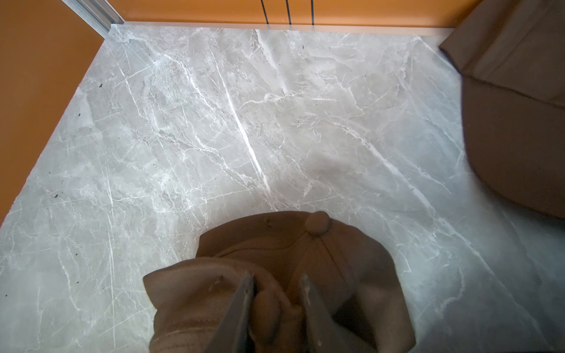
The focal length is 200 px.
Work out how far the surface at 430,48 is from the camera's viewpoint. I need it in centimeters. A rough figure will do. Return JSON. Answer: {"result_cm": 23}
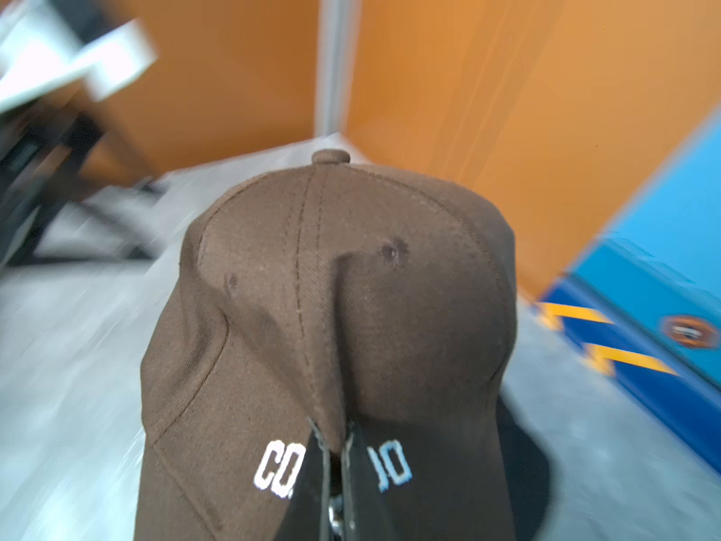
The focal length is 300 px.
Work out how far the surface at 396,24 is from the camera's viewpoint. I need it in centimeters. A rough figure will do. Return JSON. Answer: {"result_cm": 55}
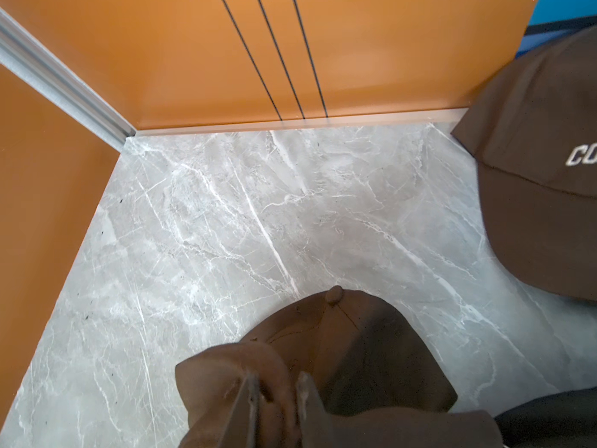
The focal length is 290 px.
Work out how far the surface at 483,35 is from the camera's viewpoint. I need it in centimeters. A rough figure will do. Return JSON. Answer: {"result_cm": 29}
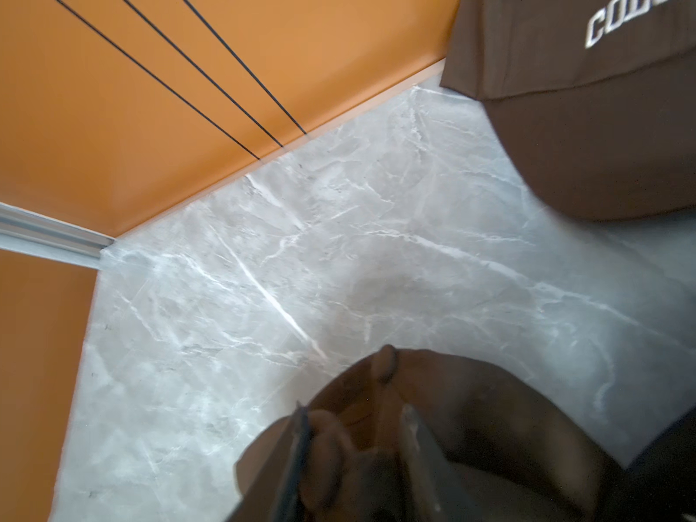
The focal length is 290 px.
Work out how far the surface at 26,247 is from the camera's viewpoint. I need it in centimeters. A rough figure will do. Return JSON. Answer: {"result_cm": 43}
